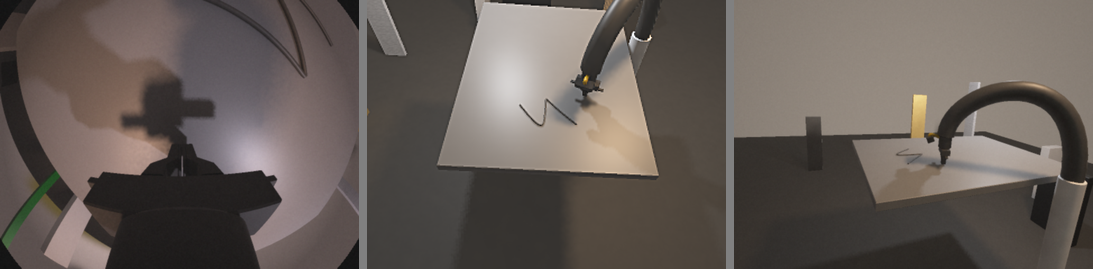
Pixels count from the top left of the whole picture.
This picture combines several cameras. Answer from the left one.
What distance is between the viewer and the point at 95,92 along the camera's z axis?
9.8 cm

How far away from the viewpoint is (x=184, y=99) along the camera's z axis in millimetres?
101

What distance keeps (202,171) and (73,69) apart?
0.490ft

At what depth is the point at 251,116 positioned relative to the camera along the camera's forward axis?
10.4 centimetres

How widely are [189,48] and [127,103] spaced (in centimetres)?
6.9

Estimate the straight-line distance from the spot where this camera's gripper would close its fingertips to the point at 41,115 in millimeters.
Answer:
205

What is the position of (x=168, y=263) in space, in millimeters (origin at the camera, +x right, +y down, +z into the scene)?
(-2, 28, 18)

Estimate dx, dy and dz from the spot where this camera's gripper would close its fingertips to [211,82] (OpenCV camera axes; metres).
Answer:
(0.023, -0.059, -0.020)

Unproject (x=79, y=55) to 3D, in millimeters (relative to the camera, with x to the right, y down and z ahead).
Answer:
(-97, -77, 82)

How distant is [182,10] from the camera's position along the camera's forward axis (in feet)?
0.228

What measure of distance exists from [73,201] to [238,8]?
202.8 centimetres

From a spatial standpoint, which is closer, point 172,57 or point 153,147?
point 172,57

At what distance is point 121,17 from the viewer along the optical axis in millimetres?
70

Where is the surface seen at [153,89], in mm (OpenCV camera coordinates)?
(-21, -36, 98)

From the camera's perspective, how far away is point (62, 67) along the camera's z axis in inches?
3.31

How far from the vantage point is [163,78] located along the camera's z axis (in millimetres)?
94

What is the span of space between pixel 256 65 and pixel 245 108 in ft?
0.133

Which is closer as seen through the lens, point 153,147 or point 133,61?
point 133,61

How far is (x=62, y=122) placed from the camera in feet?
0.360

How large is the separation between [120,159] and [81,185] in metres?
0.109

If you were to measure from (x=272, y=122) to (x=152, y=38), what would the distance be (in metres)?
0.134

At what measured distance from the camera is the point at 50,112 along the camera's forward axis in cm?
10.4

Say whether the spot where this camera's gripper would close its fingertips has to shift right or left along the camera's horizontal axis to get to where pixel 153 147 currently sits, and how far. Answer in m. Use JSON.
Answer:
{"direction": "left", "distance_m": 0.027}
